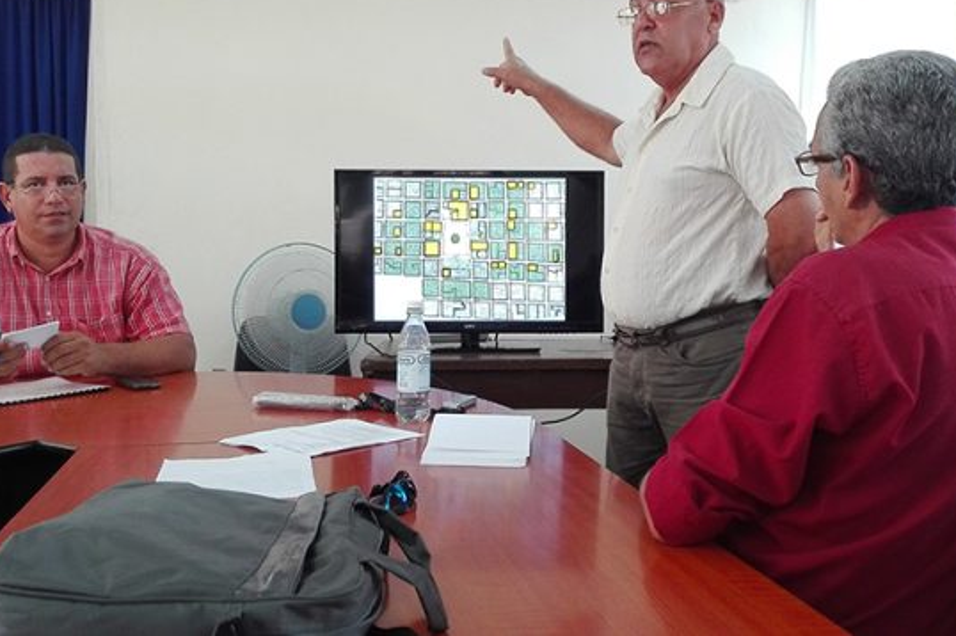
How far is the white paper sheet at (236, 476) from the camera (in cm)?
154.2
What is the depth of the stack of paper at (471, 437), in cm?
181.4
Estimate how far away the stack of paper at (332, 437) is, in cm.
182.7
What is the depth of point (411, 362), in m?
2.117
